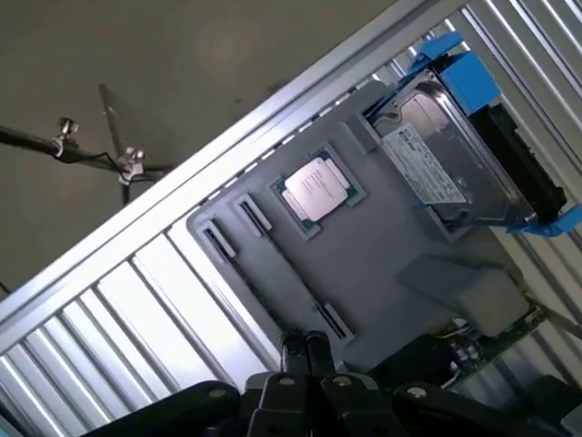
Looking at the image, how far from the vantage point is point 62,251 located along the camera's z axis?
119.5 centimetres

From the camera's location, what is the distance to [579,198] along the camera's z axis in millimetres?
385

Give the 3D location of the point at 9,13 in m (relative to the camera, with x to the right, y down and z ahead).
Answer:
(-0.816, -0.594, 1.189)

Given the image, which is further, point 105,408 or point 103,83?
point 103,83

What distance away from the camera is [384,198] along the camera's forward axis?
1.201 feet

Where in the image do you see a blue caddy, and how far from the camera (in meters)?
(452, 160), 0.253 meters

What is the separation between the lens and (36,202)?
47.04 inches

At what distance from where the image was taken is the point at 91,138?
3.913ft

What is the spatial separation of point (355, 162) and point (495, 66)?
0.152m

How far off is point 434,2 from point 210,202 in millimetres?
260

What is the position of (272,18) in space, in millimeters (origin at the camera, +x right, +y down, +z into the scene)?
(-54, -579, 1237)

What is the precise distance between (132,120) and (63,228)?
36.9cm

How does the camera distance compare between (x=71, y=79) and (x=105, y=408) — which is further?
(x=71, y=79)

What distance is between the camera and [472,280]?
0.796 feet

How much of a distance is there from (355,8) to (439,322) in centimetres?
112.4

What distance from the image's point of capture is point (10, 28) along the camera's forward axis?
1.188 metres

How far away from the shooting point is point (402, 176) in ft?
1.142

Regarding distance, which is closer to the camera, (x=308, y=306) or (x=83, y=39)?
(x=308, y=306)

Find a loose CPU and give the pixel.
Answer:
[316, 190]
